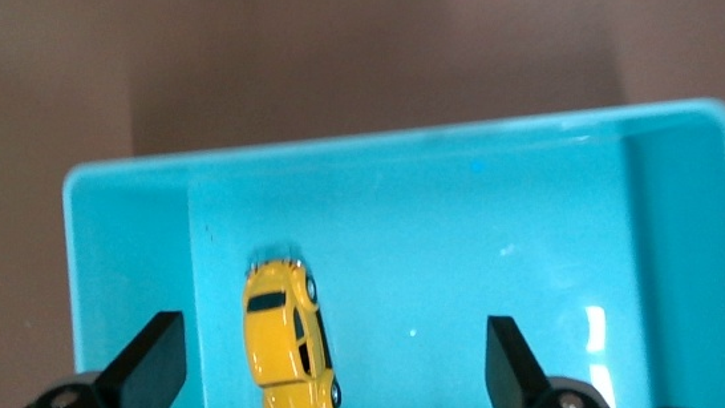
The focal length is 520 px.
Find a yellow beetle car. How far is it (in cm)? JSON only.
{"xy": [288, 359], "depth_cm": 31.2}
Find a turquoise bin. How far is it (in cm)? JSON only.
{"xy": [596, 226], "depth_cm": 30.9}
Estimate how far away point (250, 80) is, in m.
0.36
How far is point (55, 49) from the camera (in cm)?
39.7
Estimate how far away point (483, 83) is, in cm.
32.7
